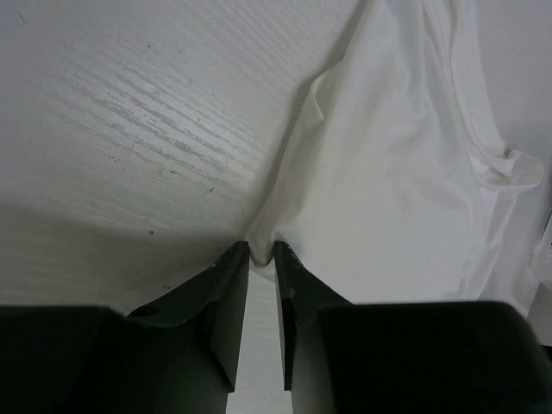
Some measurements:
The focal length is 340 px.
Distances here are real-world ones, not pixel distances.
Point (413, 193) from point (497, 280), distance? 12.1 in.
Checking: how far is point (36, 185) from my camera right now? 3.9 in.
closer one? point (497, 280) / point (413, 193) Point (413, 193).
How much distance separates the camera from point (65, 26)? 3.7 in.
